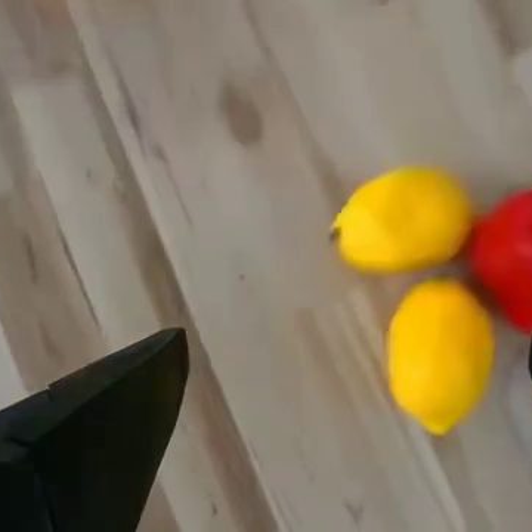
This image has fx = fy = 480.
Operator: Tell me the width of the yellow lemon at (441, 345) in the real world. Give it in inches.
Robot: 1.8 inches
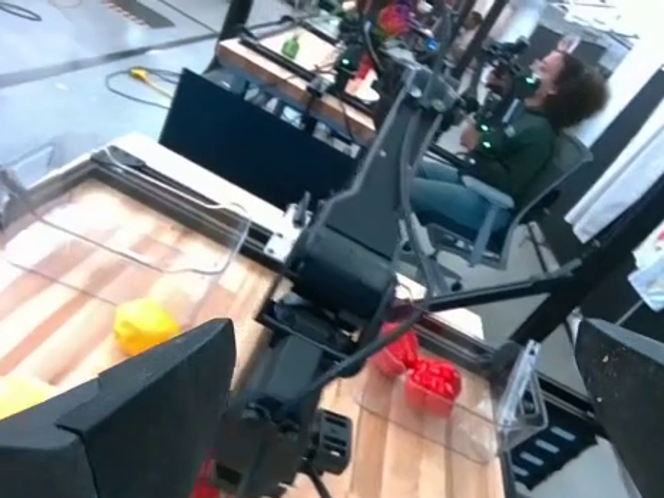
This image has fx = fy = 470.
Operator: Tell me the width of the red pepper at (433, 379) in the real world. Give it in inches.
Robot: 2.7 inches
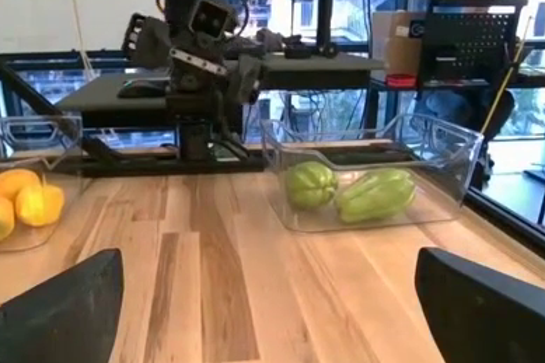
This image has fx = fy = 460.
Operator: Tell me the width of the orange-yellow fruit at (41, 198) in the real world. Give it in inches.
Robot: 2.2 inches
